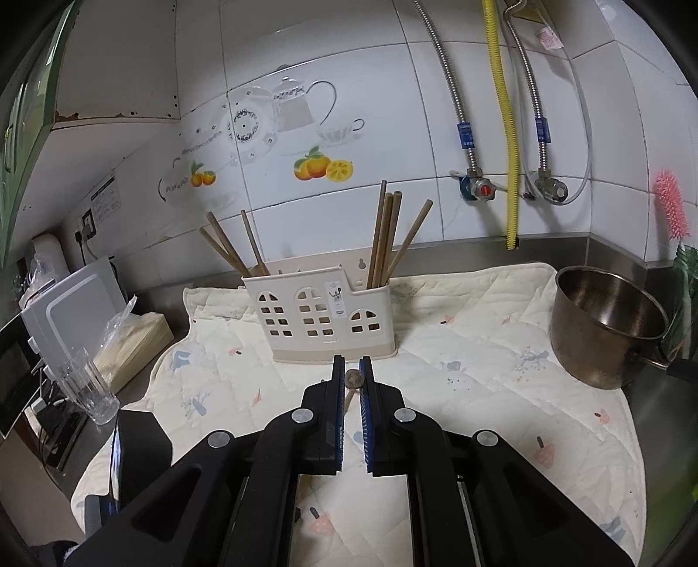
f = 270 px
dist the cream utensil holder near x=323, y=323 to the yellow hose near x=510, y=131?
Estimated: 404 mm.
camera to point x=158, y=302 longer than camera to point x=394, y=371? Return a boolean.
true
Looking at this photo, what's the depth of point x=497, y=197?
379 mm, roughly.
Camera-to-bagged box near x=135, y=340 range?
Close to 454 mm.
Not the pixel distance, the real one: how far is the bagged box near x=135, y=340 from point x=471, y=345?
Estimated: 656 mm.
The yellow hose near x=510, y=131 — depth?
It's roughly 297 mm from the lens.
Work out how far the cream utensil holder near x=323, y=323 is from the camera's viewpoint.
Maybe 351 mm.
